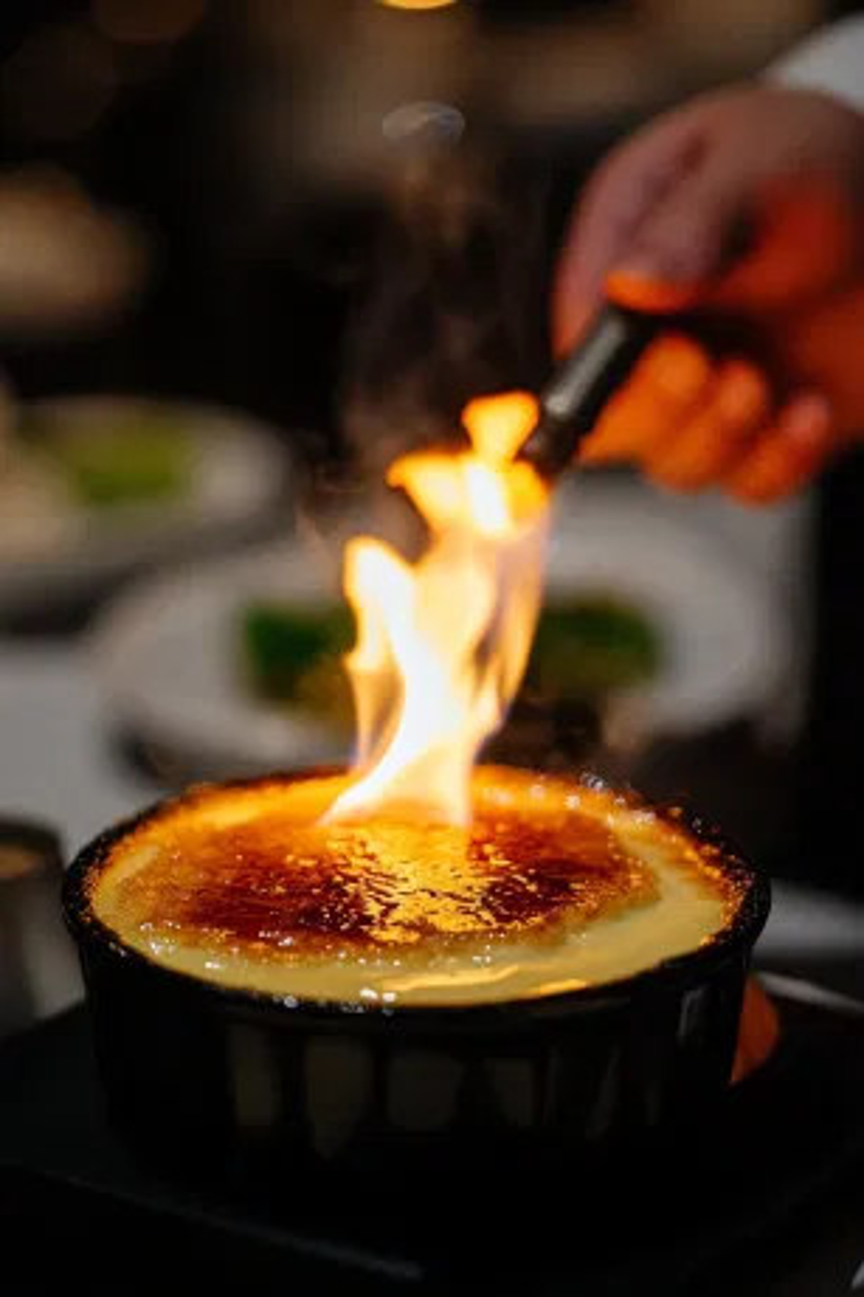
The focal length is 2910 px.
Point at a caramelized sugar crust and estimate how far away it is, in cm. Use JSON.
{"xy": [370, 873], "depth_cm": 53.4}
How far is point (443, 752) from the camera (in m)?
0.562
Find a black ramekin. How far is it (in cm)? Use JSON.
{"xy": [406, 1064], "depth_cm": 49.2}
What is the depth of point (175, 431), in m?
1.316
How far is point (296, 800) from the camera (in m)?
0.574
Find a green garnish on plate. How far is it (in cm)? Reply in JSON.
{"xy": [555, 659], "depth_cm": 100.2}
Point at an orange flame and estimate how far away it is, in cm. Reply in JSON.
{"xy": [443, 617], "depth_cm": 58.6}
